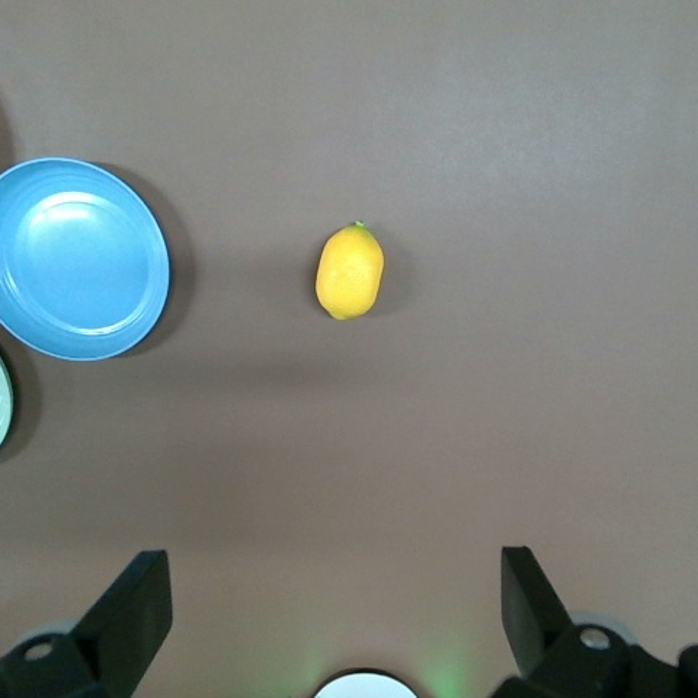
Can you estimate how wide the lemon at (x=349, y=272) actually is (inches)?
Close to 2.2 inches.

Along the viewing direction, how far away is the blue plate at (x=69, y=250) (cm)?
56.8 centimeters, roughly.

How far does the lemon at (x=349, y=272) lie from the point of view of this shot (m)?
Looks like 0.507 meters.

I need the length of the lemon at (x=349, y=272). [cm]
Probably 9.2 centimeters.

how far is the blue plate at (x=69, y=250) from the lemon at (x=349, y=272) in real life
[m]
Roughly 0.296 meters.

